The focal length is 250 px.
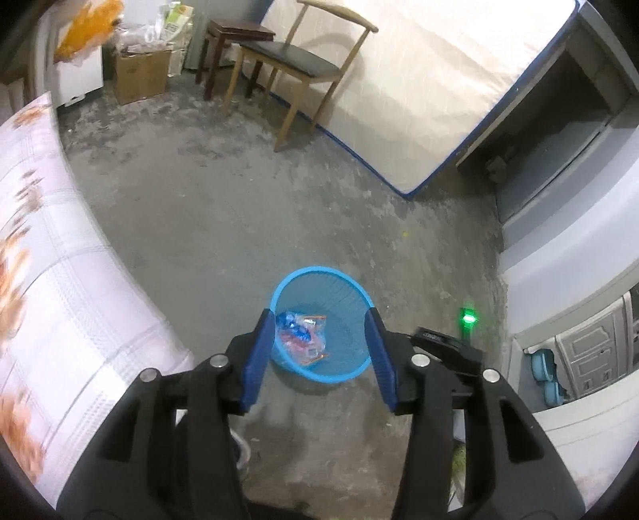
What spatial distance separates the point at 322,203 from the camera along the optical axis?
3.253 feet

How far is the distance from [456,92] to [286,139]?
888 mm

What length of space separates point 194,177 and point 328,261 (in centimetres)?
58.5

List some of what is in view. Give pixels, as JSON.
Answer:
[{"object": "table", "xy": [60, 288]}]

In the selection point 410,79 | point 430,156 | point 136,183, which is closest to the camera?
point 136,183

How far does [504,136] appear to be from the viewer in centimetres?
249.2

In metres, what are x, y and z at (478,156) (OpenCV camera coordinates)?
(2.369, -1.494, 2.941)

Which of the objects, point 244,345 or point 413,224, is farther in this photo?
point 413,224

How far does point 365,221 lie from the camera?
1051 mm

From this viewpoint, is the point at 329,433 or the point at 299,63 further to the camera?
the point at 299,63

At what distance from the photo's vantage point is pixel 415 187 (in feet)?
4.116

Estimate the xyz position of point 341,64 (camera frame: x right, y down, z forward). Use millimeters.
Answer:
(108, -1028, 1033)

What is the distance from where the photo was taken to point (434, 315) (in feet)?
3.103

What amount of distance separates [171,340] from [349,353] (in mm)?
512

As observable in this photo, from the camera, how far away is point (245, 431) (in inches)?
18.74

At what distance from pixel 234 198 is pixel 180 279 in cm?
35.4

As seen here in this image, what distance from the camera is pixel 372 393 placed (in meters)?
0.665

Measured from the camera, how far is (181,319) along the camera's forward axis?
55.5 centimetres
